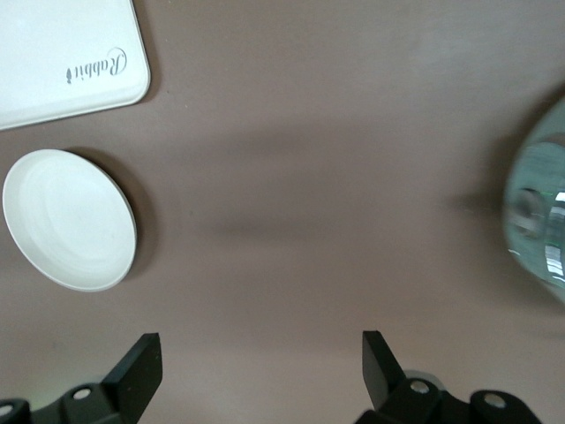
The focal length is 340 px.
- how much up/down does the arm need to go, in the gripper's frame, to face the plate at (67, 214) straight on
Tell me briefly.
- Move 0.9 inches up.
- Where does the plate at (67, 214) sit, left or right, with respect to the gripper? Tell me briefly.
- Should be left.
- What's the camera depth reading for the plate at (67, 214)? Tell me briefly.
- It's 18.6 inches away.
